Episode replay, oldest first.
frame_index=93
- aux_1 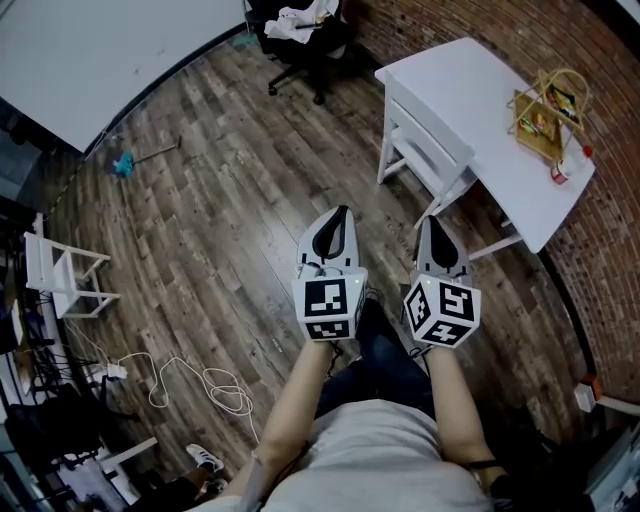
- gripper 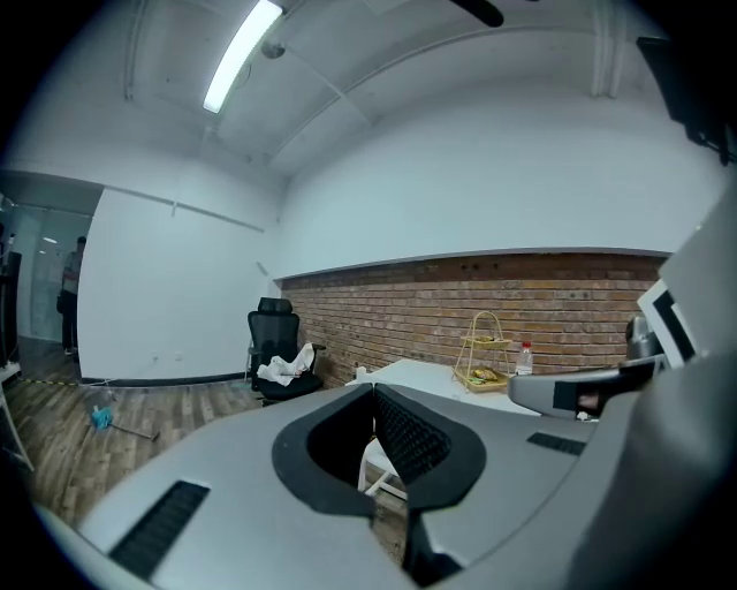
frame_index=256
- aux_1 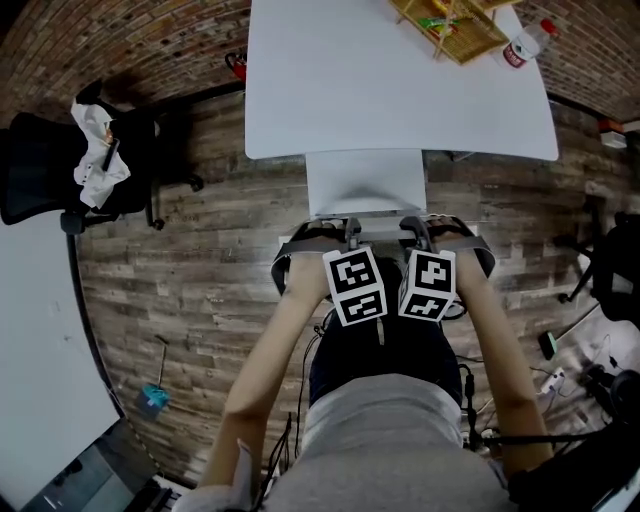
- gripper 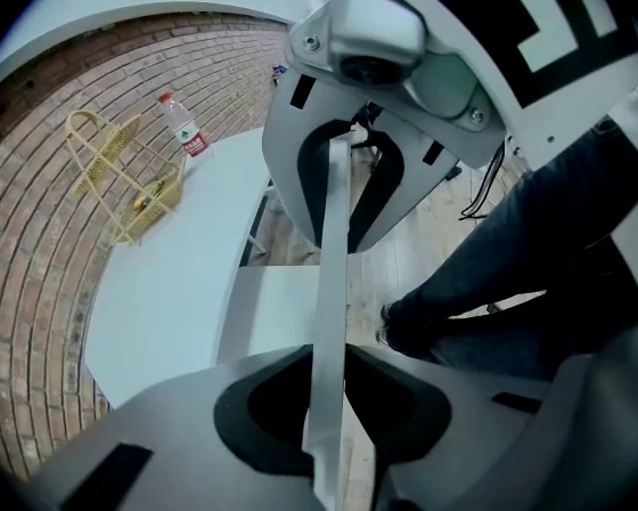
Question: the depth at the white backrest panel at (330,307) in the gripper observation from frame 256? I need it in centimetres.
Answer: 10 cm.

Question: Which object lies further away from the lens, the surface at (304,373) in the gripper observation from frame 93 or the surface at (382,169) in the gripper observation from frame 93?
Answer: The surface at (304,373) in the gripper observation from frame 93.

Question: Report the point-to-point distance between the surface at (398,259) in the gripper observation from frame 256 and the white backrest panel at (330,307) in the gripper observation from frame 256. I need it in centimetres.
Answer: 93 cm.

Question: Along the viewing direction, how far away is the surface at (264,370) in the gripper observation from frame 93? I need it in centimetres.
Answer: 125 cm.

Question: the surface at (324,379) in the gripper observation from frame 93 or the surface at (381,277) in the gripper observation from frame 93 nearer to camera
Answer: The surface at (381,277) in the gripper observation from frame 93.

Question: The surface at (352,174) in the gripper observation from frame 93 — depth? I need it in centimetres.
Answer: 145 cm.

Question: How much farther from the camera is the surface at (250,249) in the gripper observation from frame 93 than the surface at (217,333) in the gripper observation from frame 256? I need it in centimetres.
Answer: 182 cm.

